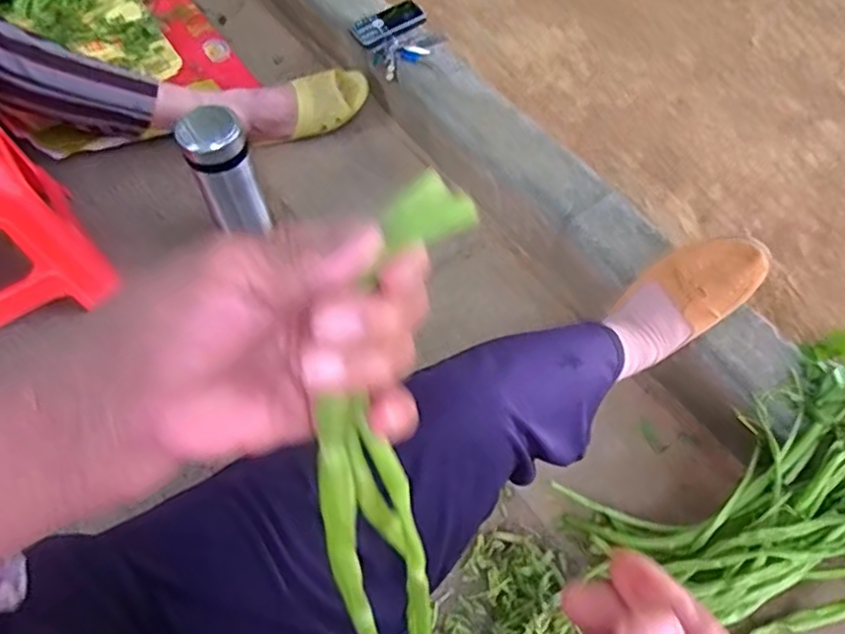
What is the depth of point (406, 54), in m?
1.06
